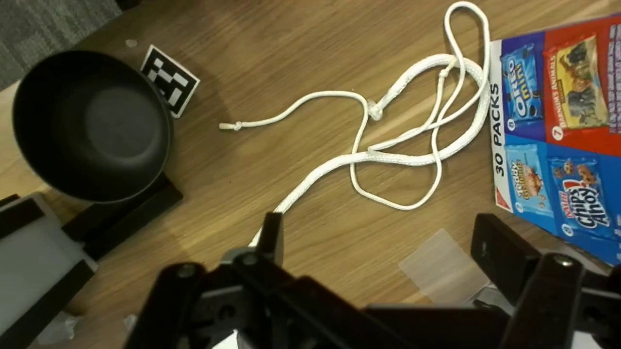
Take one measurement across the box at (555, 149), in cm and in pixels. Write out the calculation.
Real span ≈ 23.6 cm
Opposite edges: (555, 28), (555, 235)
Apparent span = 235 - 28 = 207 px
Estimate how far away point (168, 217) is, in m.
0.510
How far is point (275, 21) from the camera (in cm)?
44.8
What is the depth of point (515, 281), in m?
0.128
